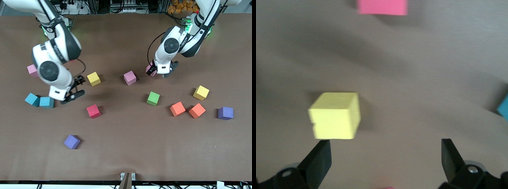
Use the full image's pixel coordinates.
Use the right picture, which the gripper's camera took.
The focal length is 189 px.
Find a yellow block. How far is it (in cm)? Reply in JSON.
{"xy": [335, 114], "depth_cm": 29.5}
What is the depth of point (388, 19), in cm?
30.0
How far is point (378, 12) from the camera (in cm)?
24.3
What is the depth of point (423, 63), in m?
0.323
